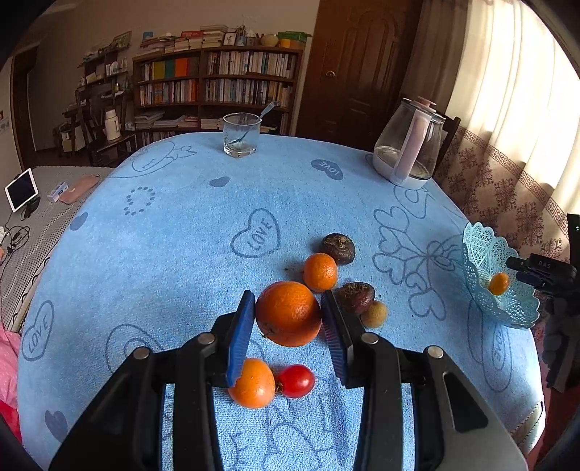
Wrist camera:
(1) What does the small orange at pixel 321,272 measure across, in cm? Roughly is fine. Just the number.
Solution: 3
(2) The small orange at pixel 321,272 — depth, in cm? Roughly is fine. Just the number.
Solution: 21
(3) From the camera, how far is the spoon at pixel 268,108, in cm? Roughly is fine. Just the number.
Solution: 35
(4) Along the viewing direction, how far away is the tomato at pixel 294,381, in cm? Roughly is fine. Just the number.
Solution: 14
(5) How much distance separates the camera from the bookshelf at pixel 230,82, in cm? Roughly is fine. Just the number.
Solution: 150
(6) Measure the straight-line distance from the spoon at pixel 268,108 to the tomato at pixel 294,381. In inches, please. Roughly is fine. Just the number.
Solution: 16
